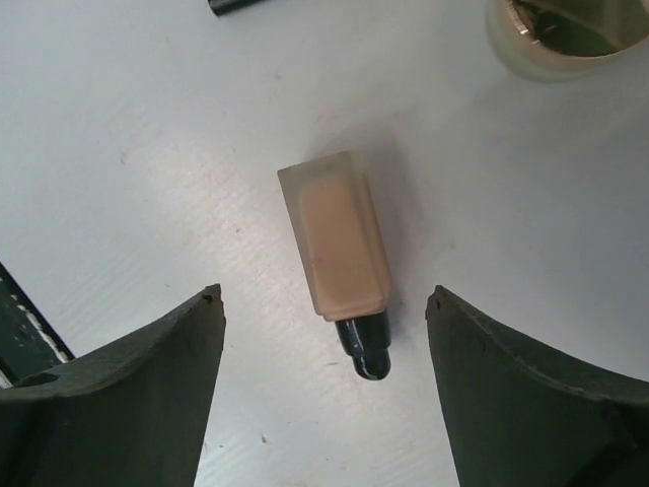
dist the spot at pixel column 124, row 239 to the spot at pixel column 382, row 129 (cm)	15
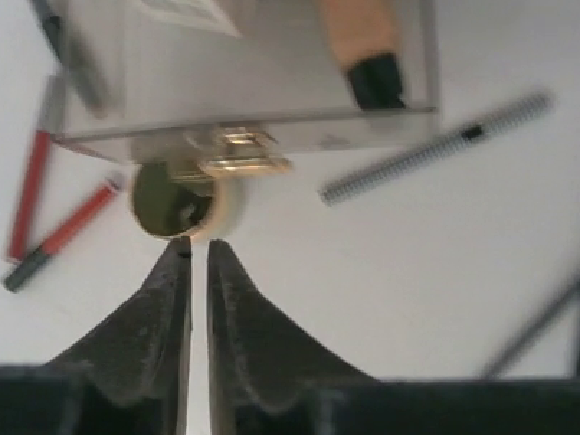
dist the spot at pixel column 81, row 18 to the spot at pixel column 160, row 134 (cm)	10
